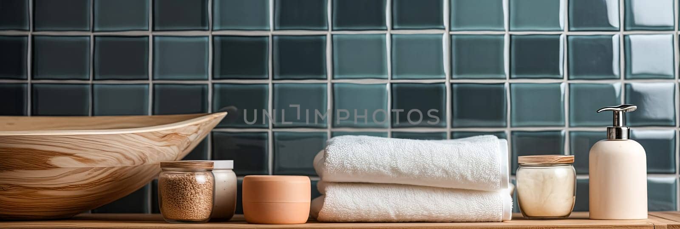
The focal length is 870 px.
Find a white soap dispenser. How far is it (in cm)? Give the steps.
Pixel: (617, 172)
Edges: (617, 105), (617, 218)
Size in the image = 218 - 105 = 113 px
Real size ≈ 17.7 cm
Depth = focal length · real size / size in the image = 870 · 17.7 / 113 = 136.3 cm
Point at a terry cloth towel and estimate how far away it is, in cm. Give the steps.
Pixel: (408, 204)
Edges: (311, 202), (511, 206)
Size in the image = √((511 - 311)² + (206 - 202)²) = 200 px
Real size ≈ 30.7 cm
Depth = focal length · real size / size in the image = 870 · 30.7 / 200 = 133.5 cm
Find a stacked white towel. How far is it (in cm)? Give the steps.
Pixel: (413, 179)
Edges: (319, 182), (508, 179)
Size in the image = √((508 - 319)² + (182 - 179)²) = 189 px
Real size ≈ 29.0 cm
Depth = focal length · real size / size in the image = 870 · 29.0 / 189 = 133.5 cm
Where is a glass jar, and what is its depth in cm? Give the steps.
Pixel: (546, 186)
Edges: (545, 218), (547, 155)
Size in the image = √((547 - 545)² + (218 - 155)²) = 63 px
Real size ≈ 10.2 cm
Depth = focal length · real size / size in the image = 870 · 10.2 / 63 = 140.9 cm
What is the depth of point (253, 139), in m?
1.63
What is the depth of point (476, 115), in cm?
162.7
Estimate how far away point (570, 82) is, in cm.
163.2
